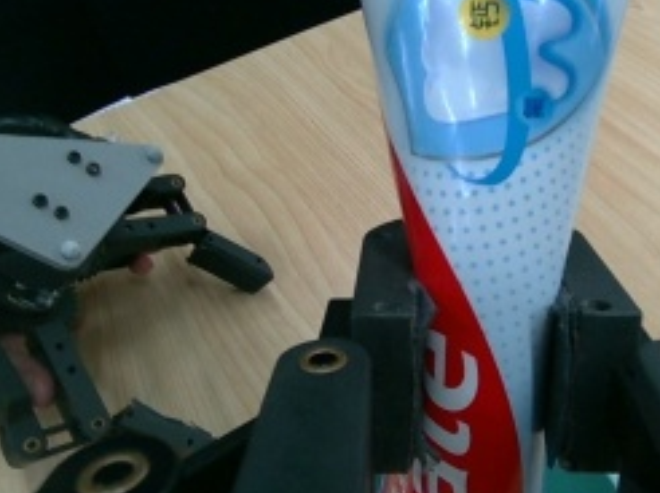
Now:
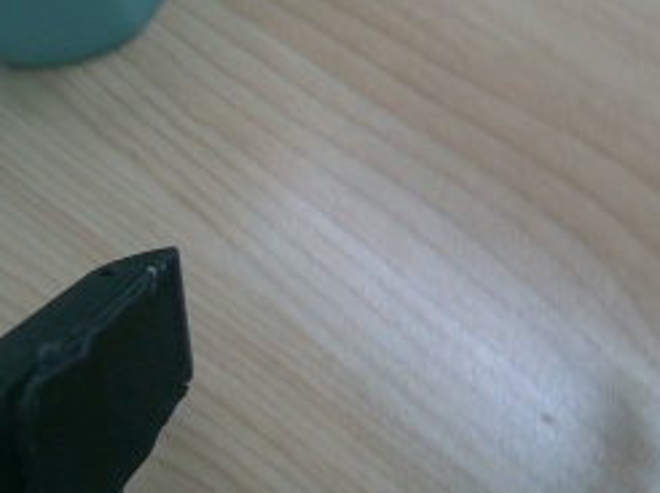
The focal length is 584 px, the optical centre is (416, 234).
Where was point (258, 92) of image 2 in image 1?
out of view
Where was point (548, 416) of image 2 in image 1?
out of view
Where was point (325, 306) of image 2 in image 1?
out of view
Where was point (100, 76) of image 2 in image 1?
out of view
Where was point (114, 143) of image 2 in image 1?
out of view
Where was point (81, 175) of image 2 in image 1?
out of view
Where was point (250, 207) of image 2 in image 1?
out of view
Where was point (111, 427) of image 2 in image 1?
on the gripper
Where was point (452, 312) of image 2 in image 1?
out of view
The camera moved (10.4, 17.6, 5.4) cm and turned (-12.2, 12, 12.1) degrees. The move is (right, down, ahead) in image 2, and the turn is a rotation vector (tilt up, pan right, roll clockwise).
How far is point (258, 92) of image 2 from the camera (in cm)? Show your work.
Match in image 1: out of view, so can't triangulate
Depth by eye: about 16.4 cm
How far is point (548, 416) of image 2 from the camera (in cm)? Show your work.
Match in image 1: out of view, so can't triangulate
Depth by eye: about 12.4 cm
